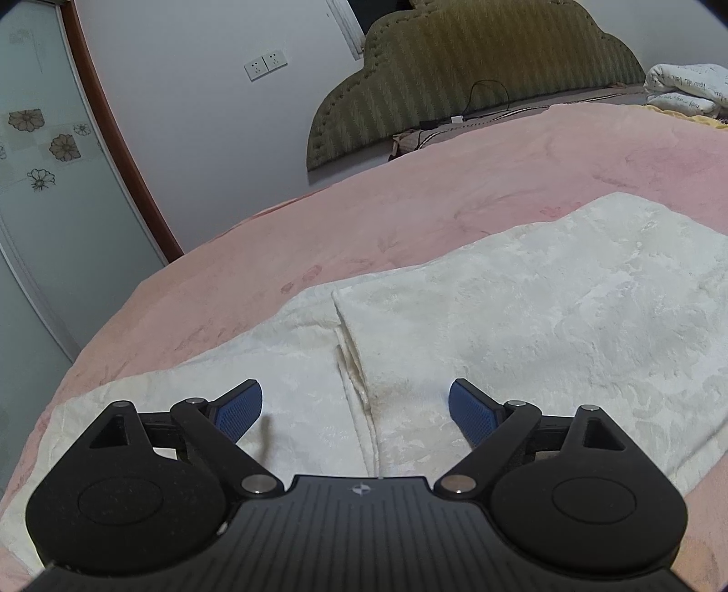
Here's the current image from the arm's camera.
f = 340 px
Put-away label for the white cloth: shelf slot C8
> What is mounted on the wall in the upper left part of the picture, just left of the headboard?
It is a pair of white wall sockets set side by side.
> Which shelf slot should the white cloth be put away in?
Slot C8.
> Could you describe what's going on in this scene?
A black two-fingered gripper with blue pads reaches in over a bed in a room with pale walls. White patterned fabric is spread across the pink bedding, partly folded over itself. A greenish, scalloped headboard stands behind, and a frosted glass panel with flower designs is on the left.
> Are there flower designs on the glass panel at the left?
Yes, there are.
> Can you tell if the bed located at (455, 182) is more than 90 cm away from the camera?
nope
